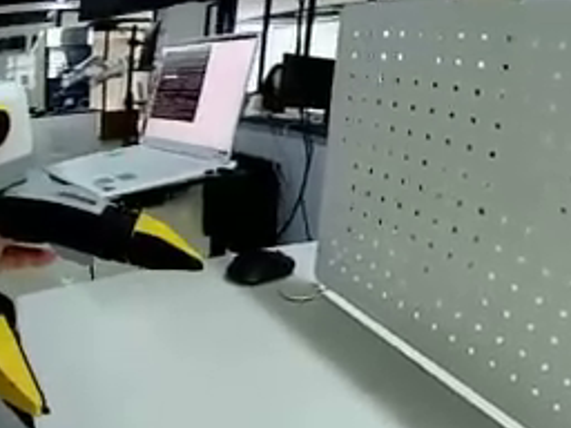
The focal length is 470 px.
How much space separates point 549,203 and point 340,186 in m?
0.277

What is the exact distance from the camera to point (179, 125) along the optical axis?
93.5 cm

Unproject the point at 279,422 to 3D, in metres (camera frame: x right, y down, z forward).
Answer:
(-0.006, 0.175, 0.371)

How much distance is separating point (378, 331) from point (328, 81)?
2.666 meters

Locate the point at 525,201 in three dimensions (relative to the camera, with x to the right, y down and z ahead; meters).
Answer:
(0.192, -0.016, 0.347)

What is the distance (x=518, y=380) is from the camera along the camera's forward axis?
356 mm

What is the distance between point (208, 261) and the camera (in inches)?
27.82

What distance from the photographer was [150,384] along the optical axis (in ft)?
1.348

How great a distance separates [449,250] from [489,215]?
2.35 inches

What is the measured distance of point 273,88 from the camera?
306.1 centimetres

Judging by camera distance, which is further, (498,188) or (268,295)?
(268,295)

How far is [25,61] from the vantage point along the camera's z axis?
518.3cm

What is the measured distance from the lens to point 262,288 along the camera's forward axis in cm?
62.4

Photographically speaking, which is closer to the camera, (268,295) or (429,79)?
(429,79)

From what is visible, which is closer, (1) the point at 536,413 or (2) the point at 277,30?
(1) the point at 536,413

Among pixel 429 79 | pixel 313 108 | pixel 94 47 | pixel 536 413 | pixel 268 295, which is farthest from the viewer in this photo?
pixel 94 47

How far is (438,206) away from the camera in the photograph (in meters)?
0.431

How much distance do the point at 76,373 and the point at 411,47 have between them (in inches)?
18.18

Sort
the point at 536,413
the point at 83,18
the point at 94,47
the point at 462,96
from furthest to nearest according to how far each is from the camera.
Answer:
the point at 94,47
the point at 83,18
the point at 462,96
the point at 536,413

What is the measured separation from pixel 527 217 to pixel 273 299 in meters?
0.343

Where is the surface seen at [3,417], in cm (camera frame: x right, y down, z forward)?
(-23.7, 15.3, 31.0)

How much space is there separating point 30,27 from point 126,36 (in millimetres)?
1629

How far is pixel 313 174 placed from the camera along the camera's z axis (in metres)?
2.649
